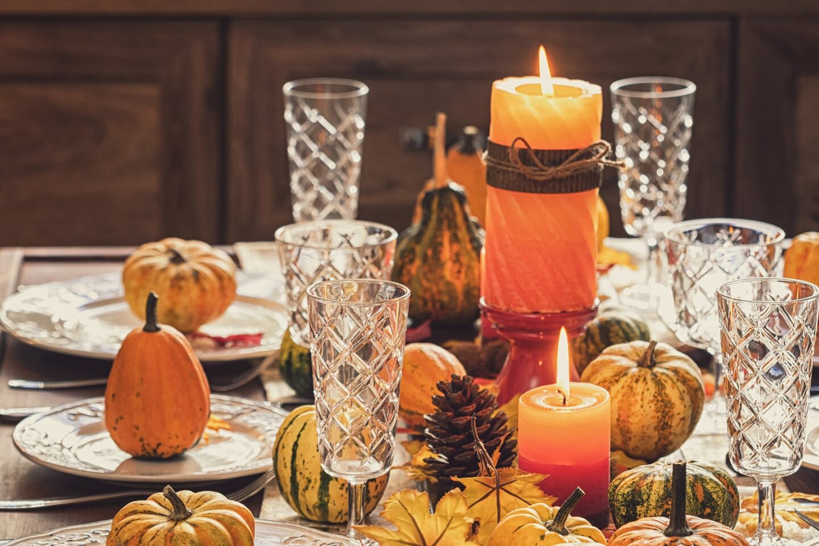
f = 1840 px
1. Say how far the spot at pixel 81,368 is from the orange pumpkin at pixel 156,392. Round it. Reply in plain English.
The distance is about 0.3 metres.
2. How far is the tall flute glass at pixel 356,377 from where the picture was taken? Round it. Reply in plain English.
I'd say 1.4 metres.
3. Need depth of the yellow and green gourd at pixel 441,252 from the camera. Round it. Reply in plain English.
Close to 2.0 metres.
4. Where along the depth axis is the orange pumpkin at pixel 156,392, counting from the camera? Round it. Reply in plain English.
The depth is 1.6 metres.
